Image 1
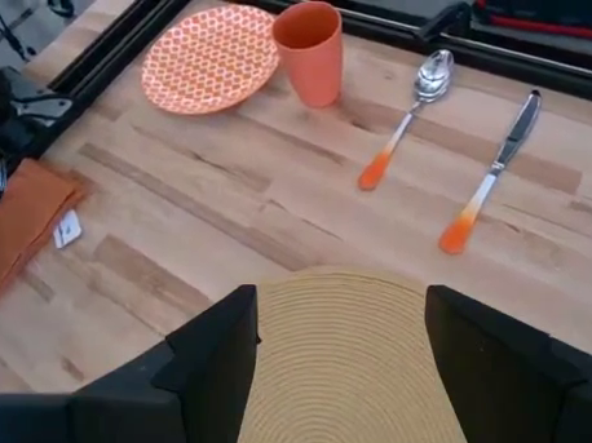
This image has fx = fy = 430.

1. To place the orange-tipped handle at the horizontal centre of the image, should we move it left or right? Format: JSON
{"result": "left"}
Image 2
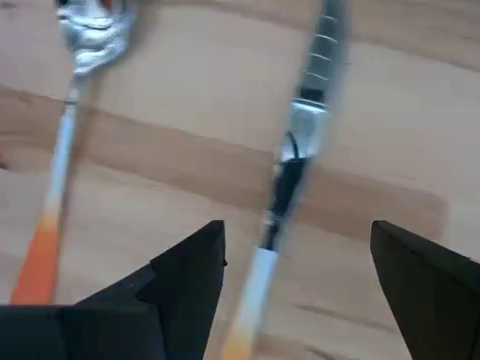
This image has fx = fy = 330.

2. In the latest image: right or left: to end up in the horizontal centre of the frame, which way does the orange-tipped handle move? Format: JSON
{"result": "right"}
